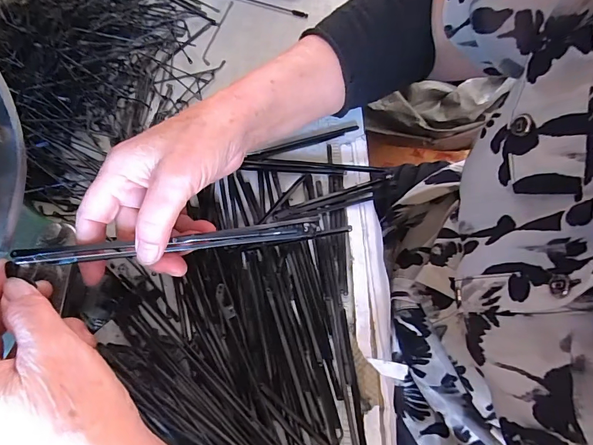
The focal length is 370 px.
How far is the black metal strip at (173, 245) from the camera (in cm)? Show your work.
Opposite edges: (12, 263), (318, 228)
True size ≈ 19.4 cm
Apparent size = sqrt((318 - 12)^2 + (263 - 228)^2) = 308 px
Depth = focal length * true size / apparent size = 370 * 19.4 / 308 = 23.3 cm
